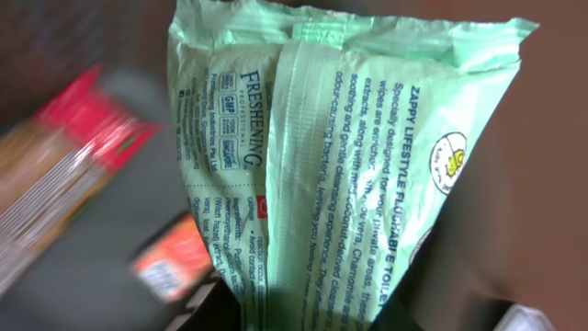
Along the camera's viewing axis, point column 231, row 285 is 6.8 cm out.
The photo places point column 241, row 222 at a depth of 6.7 cm.
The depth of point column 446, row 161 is 6.3 cm.
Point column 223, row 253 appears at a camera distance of 6.8 cm.
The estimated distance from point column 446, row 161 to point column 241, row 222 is 4.7 cm.
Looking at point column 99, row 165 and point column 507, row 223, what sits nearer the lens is point column 99, row 165.
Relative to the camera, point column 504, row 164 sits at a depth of 49.2 cm.
